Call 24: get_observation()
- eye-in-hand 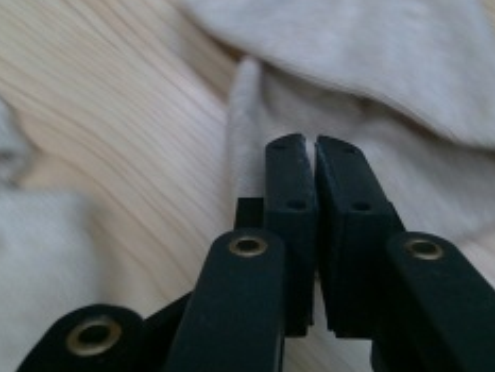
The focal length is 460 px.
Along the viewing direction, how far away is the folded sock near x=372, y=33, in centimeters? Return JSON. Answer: {"estimate_cm": 11.5}
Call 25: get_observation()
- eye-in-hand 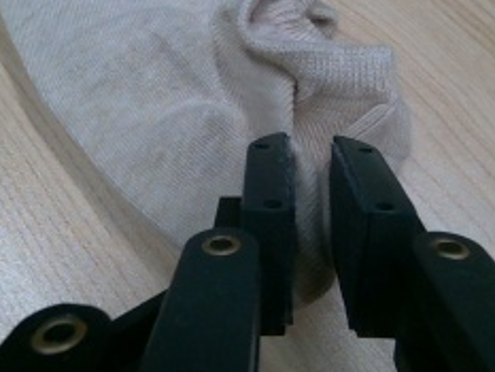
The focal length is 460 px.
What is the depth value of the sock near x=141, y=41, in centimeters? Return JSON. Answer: {"estimate_cm": 12.0}
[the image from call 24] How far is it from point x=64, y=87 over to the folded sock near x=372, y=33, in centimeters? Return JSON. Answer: {"estimate_cm": 8.3}
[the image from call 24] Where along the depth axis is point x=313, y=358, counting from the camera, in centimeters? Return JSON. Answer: {"estimate_cm": 10.1}
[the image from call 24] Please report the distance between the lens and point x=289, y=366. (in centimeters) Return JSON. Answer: {"estimate_cm": 10.0}
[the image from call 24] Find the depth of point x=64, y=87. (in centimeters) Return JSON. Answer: {"estimate_cm": 12.5}
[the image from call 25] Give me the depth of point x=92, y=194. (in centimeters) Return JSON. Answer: {"estimate_cm": 11.6}
